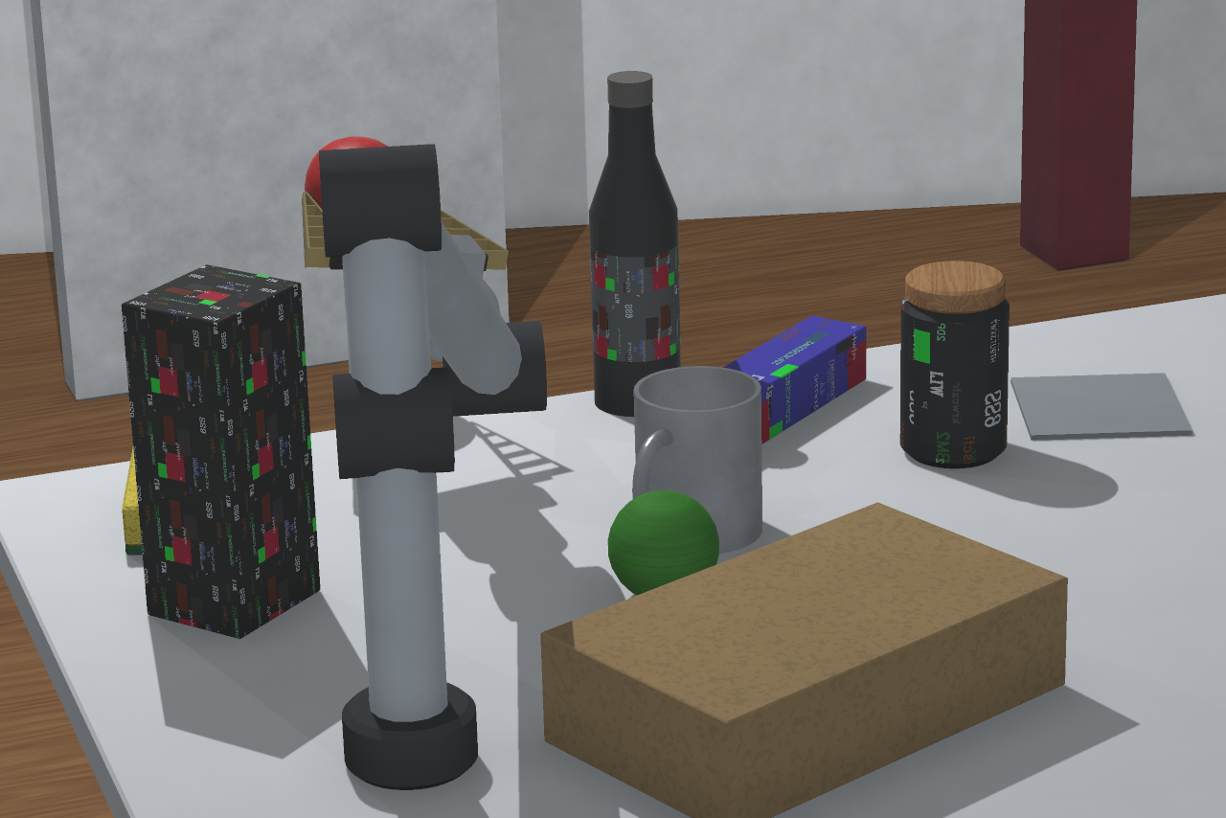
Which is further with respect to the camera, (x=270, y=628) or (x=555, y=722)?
(x=270, y=628)

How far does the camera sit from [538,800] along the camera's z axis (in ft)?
5.842

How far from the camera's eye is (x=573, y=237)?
4.777 metres

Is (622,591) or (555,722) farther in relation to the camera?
(622,591)

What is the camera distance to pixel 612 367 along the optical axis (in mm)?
2281

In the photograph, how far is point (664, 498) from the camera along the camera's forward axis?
1986mm

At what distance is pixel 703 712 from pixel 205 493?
0.377m

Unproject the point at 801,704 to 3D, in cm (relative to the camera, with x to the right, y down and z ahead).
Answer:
(9.8, 15.4, 174.7)

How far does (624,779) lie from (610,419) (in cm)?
52.8

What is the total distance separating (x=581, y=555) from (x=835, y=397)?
12.05 inches

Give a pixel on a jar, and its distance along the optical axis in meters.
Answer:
(954, 364), 2.156 meters

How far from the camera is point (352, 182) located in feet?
5.611

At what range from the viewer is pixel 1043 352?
238.4 cm

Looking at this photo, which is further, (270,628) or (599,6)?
(599,6)

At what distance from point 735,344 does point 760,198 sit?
531mm

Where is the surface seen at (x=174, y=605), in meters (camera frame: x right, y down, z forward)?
(-0.260, 0.117, 1.995)

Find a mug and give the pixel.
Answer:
(703, 444)

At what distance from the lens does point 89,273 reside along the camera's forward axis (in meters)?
4.169

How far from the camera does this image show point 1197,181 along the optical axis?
488.1 centimetres
